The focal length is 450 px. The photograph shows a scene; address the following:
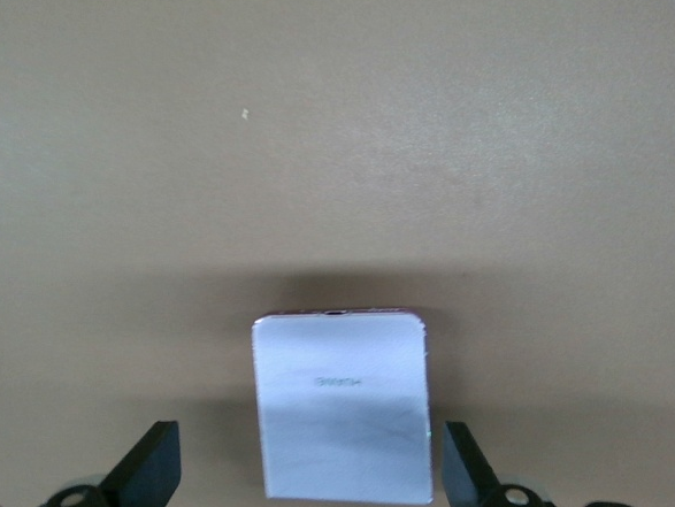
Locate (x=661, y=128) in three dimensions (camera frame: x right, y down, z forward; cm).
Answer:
(13.1, -5.1, 17.9)

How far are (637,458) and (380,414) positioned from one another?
0.115m

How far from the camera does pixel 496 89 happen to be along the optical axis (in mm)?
186

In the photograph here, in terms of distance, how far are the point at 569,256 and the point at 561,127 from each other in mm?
54

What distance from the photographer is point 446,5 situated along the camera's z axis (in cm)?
18.5

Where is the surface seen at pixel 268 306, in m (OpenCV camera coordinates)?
(-0.032, 0.025, 0.206)

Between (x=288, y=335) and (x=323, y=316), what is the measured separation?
1.8 cm

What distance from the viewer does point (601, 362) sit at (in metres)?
0.189

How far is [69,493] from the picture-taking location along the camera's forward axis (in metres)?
0.103

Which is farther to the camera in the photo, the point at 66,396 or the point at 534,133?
the point at 66,396

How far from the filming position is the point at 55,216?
21.4cm

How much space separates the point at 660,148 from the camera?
0.180 metres

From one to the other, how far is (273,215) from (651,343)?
17.2cm

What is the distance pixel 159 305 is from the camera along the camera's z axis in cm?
21.2

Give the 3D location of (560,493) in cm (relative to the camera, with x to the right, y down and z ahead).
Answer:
(10.0, 10.8, 19.5)

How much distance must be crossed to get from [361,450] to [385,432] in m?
0.013

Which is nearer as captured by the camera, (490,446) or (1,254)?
(490,446)

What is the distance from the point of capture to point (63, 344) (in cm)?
21.9

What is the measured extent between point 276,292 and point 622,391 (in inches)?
6.20

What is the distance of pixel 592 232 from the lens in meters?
0.185
